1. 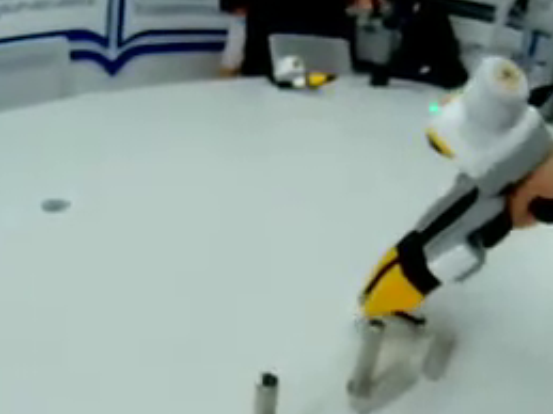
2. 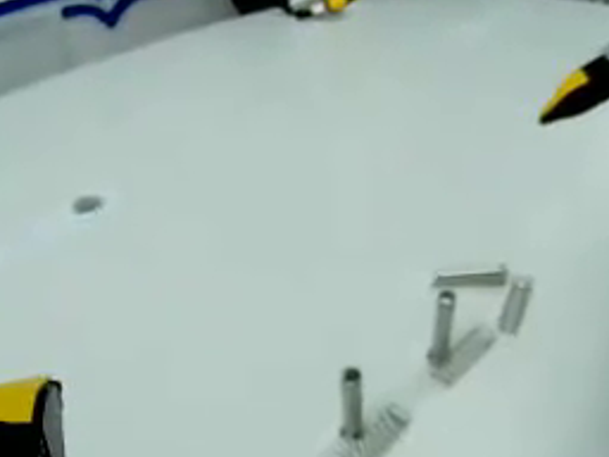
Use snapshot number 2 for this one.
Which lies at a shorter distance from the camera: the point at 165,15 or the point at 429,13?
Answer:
The point at 429,13.
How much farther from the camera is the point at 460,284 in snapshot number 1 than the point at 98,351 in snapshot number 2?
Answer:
0.06 metres.
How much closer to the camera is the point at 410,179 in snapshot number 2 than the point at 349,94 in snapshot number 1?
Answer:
0.79 metres.
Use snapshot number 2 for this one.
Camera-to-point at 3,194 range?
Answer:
Roughly 0.56 metres.
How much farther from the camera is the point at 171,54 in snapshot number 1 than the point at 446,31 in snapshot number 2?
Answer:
1.38 metres.
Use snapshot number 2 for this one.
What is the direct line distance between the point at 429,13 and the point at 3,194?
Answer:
Roughly 1.11 metres.
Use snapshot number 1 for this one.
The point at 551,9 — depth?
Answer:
Roughly 2.69 metres.
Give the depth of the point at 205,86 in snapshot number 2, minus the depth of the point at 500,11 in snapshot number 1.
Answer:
-1.06 metres.
